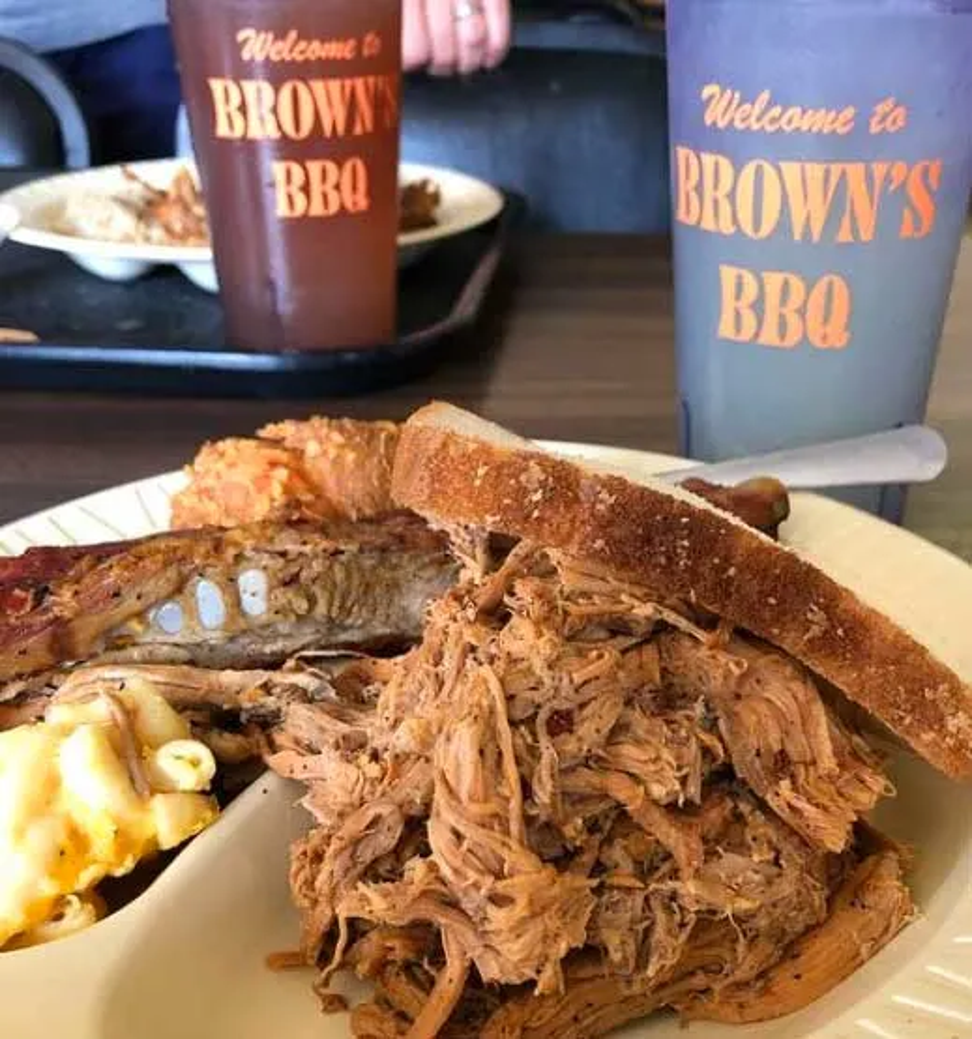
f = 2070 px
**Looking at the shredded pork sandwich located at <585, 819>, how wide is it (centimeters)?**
about 11.5 cm

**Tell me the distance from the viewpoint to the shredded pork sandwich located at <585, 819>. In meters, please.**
about 0.372 m

